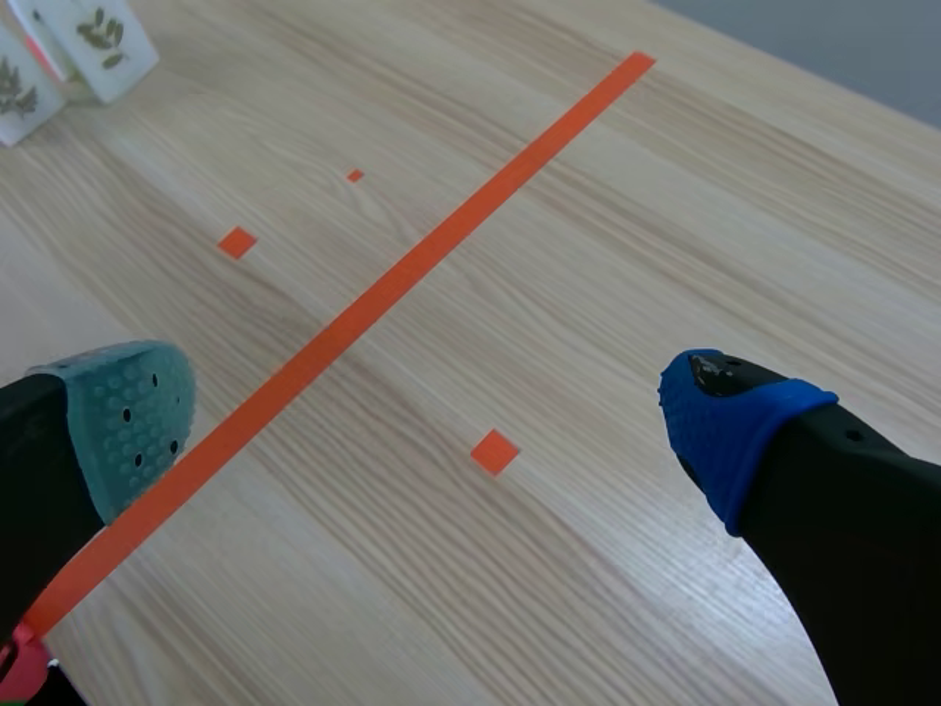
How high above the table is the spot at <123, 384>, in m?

Approximately 0.214 m.

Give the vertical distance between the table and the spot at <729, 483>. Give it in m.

Approximately 0.201 m.

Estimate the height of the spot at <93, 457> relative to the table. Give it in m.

Approximately 0.214 m.

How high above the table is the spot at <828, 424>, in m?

Approximately 0.219 m.

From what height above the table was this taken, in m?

Approximately 0.295 m.

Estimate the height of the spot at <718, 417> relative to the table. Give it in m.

Approximately 0.205 m.

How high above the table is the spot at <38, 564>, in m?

Approximately 0.215 m.

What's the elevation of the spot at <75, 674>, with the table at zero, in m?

Approximately 0.000 m.

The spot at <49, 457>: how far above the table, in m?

Approximately 0.220 m.

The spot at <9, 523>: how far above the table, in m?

Approximately 0.222 m.

